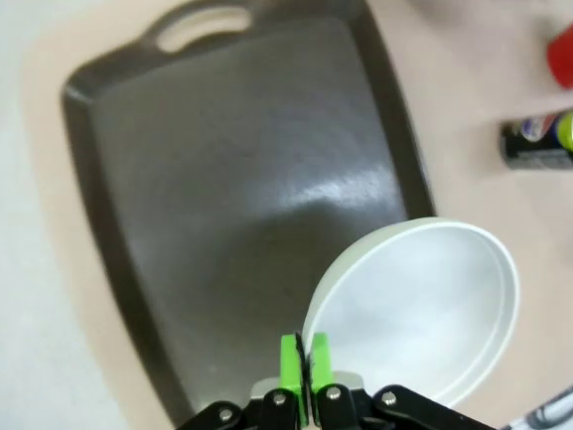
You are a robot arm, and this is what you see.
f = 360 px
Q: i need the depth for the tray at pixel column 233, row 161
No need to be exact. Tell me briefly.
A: Somewhere near 30 centimetres.
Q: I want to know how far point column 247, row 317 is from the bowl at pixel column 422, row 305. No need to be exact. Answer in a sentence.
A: That's roughly 19 centimetres.
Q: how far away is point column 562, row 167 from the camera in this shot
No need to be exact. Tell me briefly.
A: 23 centimetres, roughly.
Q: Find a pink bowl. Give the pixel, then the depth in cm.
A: I can't see the pink bowl here.
